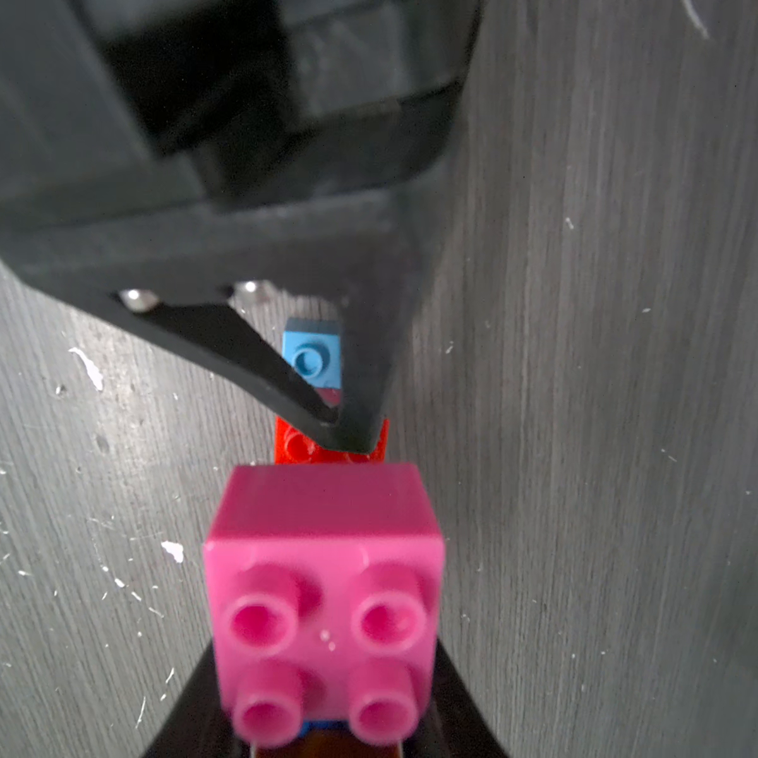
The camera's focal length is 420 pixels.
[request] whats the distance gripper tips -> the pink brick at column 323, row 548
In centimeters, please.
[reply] Estimated at 5 centimeters.
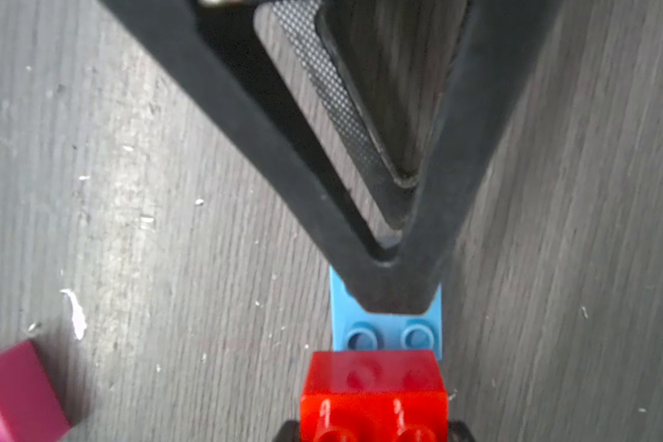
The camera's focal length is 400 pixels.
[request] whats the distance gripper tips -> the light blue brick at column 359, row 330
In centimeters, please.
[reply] Estimated at 3 centimeters.
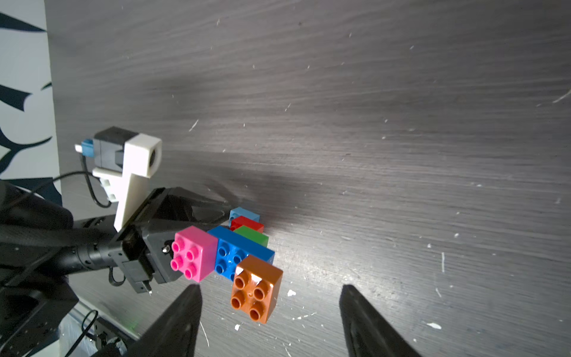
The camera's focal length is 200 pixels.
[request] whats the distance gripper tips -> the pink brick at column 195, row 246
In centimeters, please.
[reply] Estimated at 10 centimeters.
